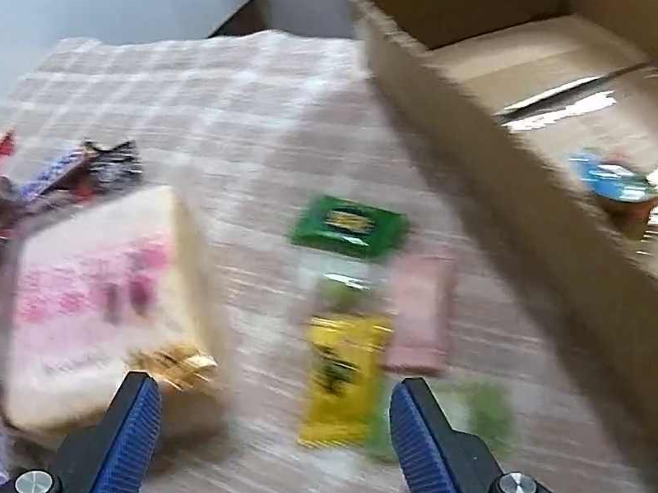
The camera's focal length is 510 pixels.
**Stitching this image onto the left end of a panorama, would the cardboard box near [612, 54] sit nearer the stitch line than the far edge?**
Yes

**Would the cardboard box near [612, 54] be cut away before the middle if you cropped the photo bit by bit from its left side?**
No

